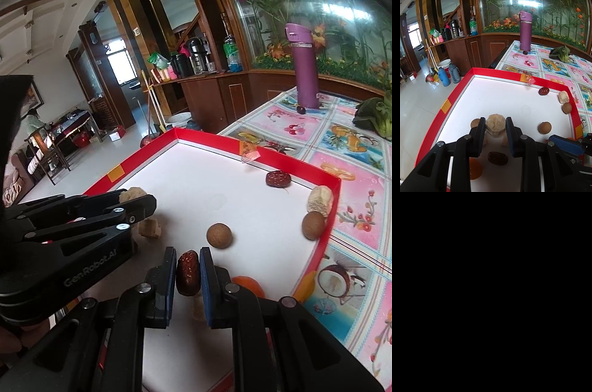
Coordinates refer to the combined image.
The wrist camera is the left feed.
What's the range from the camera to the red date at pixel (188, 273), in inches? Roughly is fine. It's about 4 in away.
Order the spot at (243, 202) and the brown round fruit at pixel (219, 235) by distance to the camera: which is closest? The brown round fruit at pixel (219, 235) sits closer.
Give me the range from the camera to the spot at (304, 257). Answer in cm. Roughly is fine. Looks like 13 cm.
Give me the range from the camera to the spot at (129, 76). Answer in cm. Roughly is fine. 403 cm, roughly.
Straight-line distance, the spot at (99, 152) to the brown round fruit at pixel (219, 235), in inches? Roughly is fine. Somewhere around 123 in.
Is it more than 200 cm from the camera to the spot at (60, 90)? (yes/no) Yes
